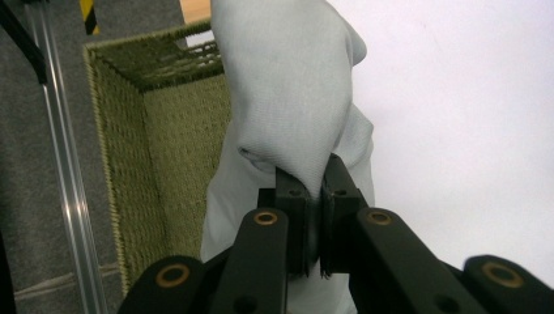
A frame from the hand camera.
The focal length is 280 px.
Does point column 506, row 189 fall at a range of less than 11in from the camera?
No.
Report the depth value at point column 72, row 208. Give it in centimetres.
107.8cm.
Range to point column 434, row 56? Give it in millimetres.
414mm.
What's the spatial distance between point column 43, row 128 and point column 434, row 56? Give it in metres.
1.350m.
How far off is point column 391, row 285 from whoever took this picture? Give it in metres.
0.054m.
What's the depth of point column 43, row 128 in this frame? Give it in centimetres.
111.2cm.
